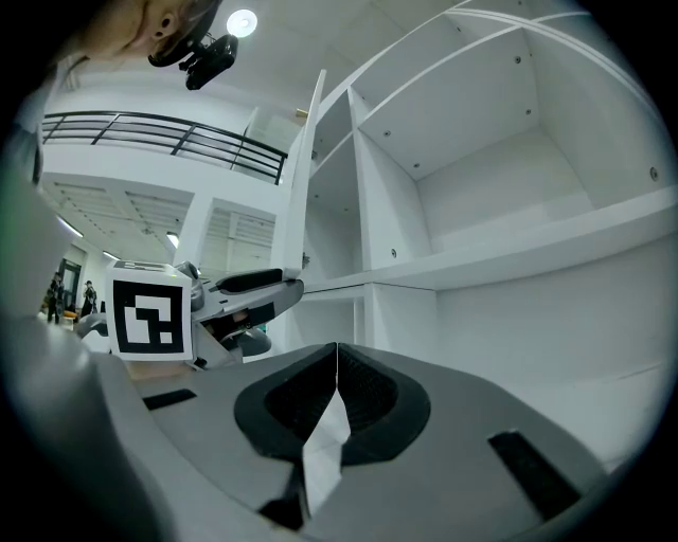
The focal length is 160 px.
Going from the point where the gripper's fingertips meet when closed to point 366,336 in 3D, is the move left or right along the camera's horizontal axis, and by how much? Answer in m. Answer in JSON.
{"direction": "right", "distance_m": 0.039}

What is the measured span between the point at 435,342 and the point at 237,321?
35.4 centimetres

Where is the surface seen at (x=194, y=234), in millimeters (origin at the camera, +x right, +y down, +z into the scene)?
(-1438, -331, 1260)

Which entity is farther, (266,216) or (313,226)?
(266,216)

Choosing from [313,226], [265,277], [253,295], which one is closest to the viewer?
[253,295]

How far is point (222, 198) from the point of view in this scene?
4.797ft

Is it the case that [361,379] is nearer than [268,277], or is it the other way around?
[361,379]

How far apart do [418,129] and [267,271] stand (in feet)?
1.32

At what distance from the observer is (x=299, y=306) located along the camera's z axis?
1.313ft

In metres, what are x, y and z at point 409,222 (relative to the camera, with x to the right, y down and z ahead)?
(0.143, -0.091, 0.302)

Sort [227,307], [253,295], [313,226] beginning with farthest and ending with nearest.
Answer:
[313,226]
[253,295]
[227,307]

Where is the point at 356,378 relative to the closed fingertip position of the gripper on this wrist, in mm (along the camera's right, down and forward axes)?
(17, 9, -28)

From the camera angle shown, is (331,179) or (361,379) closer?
(361,379)

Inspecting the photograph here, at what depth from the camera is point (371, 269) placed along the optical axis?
196 millimetres

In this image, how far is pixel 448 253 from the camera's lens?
12.6 cm

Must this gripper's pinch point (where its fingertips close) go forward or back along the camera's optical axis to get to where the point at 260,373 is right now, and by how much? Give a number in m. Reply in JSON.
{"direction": "back", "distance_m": 0.048}

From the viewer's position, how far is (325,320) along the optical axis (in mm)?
442

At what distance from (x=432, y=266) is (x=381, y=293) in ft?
0.25

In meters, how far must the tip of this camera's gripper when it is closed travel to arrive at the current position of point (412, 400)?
0.07

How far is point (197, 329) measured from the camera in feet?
0.31

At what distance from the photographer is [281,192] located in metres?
1.89

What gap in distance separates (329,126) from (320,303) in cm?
65.3

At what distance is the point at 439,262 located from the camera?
133 millimetres

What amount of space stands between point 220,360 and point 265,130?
4.13 m

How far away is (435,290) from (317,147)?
2.261ft

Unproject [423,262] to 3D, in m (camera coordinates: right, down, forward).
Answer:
(0.082, -0.005, 0.145)

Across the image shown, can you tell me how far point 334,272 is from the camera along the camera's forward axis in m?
0.51
